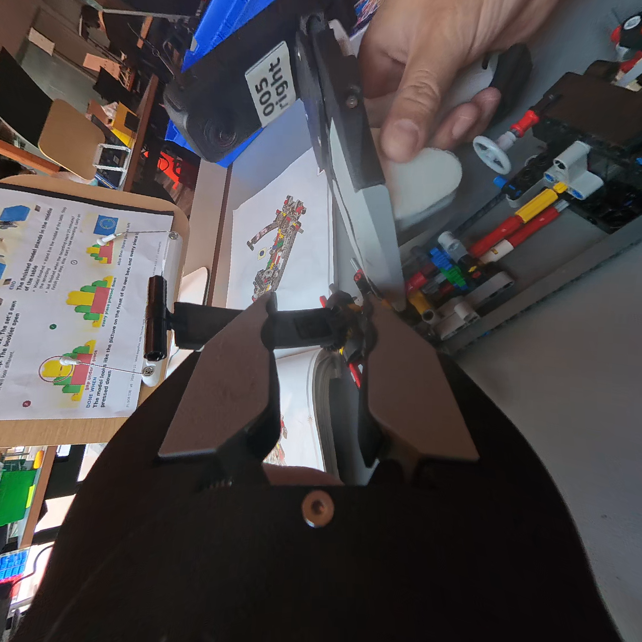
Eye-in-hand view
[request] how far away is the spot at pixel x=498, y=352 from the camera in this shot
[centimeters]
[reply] 14.9 centimeters
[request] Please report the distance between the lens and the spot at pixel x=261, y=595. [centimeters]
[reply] 4.0 centimeters
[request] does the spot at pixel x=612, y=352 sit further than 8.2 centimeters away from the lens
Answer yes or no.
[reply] yes
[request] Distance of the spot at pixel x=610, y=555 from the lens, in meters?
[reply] 0.108 meters
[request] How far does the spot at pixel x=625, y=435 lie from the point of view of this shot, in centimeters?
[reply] 11.2 centimeters
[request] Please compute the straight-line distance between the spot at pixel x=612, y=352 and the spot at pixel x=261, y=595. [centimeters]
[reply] 16.2 centimeters
